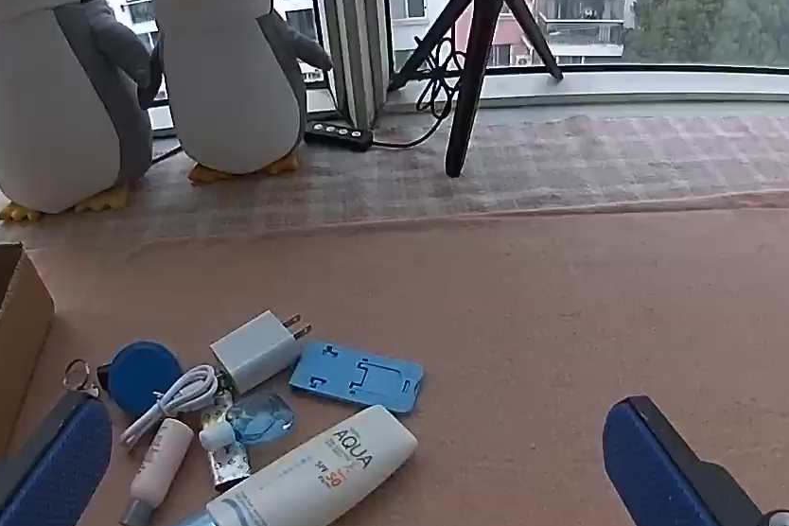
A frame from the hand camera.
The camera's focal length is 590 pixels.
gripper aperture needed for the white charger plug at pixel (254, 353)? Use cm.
About 5.3 cm

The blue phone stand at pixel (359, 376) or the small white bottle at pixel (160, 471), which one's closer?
The small white bottle

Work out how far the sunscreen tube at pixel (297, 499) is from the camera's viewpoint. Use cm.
About 26.9 cm

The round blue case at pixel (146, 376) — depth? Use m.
About 0.342 m

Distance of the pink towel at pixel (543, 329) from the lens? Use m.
About 0.369 m

